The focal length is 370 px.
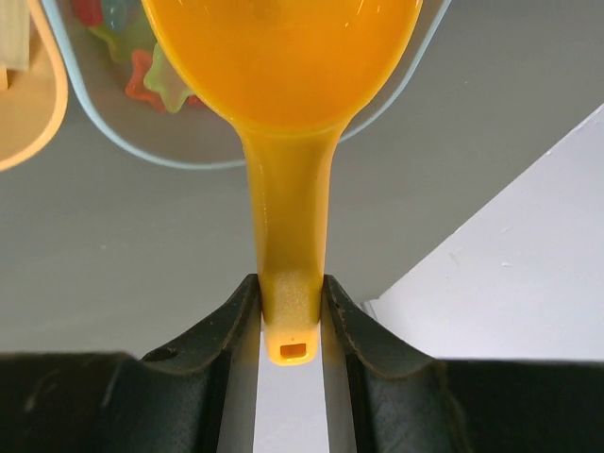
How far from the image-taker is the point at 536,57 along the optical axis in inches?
8.20

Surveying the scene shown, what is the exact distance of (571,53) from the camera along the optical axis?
217 millimetres

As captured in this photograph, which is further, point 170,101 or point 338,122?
point 170,101

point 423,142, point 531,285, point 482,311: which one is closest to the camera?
point 423,142

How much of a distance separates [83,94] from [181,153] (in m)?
0.035

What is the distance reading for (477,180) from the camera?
340mm

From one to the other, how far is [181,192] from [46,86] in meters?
0.108

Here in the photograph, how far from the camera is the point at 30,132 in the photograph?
10.1 cm

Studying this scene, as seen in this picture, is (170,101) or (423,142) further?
(423,142)

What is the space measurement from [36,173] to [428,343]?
1.750 ft

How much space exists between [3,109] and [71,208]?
0.091m

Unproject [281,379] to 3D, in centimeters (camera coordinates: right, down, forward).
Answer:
(-3.3, 24.2, 59.5)

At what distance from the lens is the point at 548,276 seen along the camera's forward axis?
36.1 cm

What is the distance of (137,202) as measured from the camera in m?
0.204

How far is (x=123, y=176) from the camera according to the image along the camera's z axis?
18.3cm

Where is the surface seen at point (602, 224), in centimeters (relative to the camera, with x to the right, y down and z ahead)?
(25.5, -0.5, 30.9)

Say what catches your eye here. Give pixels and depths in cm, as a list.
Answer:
- bowl [189,156]: 12.3 cm
- orange scoop [283,57]: 8.3 cm

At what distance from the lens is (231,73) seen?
3.26 inches
